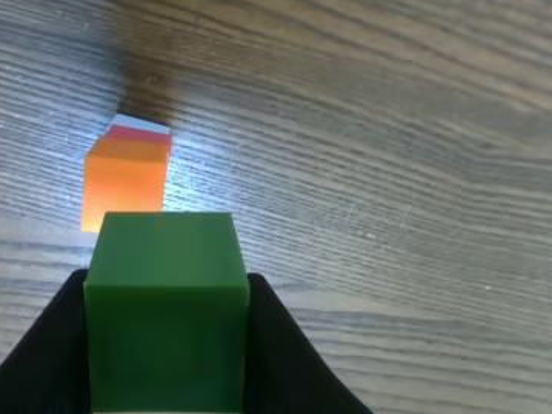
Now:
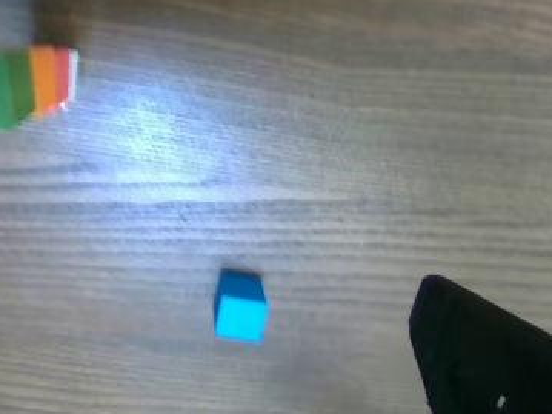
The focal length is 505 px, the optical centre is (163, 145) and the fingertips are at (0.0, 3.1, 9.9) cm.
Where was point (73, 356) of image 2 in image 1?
out of view
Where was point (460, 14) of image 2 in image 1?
out of view
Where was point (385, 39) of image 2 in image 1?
[513, 155]
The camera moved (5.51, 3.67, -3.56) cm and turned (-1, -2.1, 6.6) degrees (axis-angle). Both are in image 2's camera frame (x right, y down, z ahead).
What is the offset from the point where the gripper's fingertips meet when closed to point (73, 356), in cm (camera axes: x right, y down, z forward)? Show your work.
Same point in image 1: out of view, so can't triangulate
Depth: about 32.3 cm
Right of the camera = (x - centre x) * depth / focal length = (73 - 163) * 32.3 / 505 = -5.8 cm
Down from the camera = (y - centre y) * depth / focal length = (356 - 145) * 32.3 / 505 = 13.5 cm
From the fingertips = (right, down, depth) - fingertips = (-5.8, 13.5, 32.3) - (0.0, 3.1, 9.9) = (-5.8, 10.4, 22.4) cm
Is that point where the fingertips would close? no
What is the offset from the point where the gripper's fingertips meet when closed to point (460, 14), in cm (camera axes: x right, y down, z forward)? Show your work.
Same point in image 1: out of view, so can't triangulate
Depth: about 25.6 cm
Right of the camera: about 15.2 cm
Down from the camera: about -6.7 cm
From the fingertips = (right, down, depth) - fingertips = (15.2, -6.7, 25.6) - (0.0, 3.1, 9.9) = (15.2, -9.8, 15.7) cm
Is that point where the fingertips would close? no
